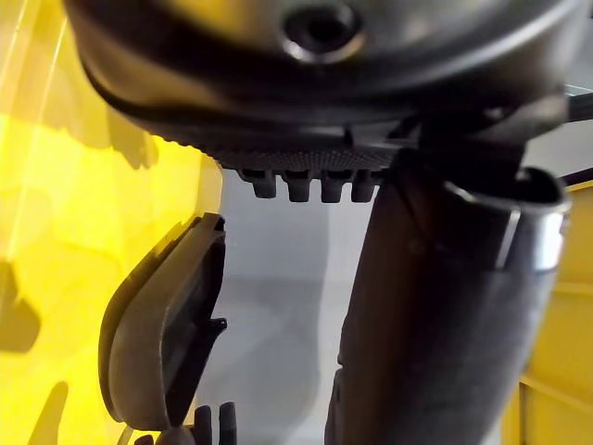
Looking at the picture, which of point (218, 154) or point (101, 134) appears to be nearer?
point (218, 154)

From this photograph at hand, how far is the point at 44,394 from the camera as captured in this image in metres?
0.15

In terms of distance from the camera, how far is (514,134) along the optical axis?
51mm

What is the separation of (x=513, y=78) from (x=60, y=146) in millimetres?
187

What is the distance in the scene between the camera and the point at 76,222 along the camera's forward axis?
16.0 cm

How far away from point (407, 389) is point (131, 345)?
0.19 metres

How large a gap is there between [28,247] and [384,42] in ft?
0.55

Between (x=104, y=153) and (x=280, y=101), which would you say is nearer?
(x=280, y=101)

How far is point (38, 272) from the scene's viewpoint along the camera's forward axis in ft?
0.44

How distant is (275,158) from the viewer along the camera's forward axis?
68 millimetres

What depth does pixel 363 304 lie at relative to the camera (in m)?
0.07

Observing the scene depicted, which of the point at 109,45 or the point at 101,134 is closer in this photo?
the point at 109,45

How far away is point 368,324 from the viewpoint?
0.07 metres

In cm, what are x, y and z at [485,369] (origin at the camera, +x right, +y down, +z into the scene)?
(3.4, 2.5, 5.3)

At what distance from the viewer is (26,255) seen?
126 millimetres

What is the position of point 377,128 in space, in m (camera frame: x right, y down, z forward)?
(0.013, -0.020, 0.051)

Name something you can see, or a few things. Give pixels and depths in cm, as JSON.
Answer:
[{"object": "housing", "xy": [162, 324], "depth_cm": 19.1}]

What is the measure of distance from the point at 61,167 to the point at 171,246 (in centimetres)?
19.0
